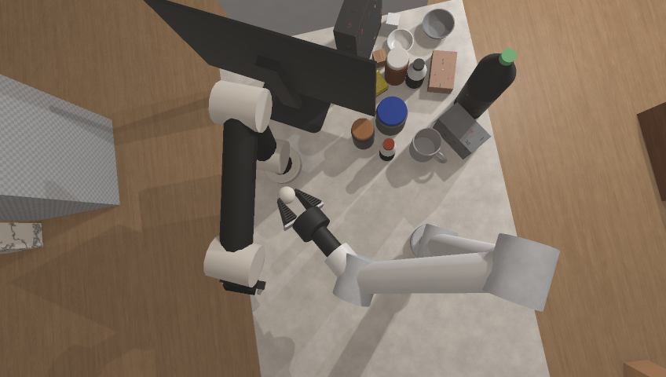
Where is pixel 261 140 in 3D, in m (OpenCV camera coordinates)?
(-0.157, -0.105, 0.784)

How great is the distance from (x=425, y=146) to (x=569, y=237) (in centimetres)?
115.4

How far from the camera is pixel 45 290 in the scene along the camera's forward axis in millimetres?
1979

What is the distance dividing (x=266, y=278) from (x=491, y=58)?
0.822 m

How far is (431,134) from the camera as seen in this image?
39.08 inches

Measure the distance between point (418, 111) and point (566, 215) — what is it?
1.158 metres

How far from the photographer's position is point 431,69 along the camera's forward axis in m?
1.025

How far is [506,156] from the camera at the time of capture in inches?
70.16

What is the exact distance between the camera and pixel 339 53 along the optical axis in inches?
26.69

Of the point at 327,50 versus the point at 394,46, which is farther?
the point at 394,46

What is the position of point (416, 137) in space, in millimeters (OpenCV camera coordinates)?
(239, -147, 1016)

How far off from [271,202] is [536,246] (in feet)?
2.481

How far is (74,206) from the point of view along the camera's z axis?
1.797 m

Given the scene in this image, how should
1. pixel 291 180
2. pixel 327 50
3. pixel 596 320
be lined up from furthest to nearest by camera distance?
pixel 596 320, pixel 291 180, pixel 327 50

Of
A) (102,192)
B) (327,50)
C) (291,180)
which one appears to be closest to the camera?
(327,50)

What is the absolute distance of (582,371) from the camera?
1642 millimetres

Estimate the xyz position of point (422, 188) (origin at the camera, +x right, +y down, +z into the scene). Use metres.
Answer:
(0.258, 0.001, 1.031)

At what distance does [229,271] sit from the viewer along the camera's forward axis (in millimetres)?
689

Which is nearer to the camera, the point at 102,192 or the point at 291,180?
the point at 291,180

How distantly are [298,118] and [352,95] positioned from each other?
259 millimetres

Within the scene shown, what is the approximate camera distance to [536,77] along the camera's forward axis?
1.807m

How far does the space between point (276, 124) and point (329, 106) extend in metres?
0.172
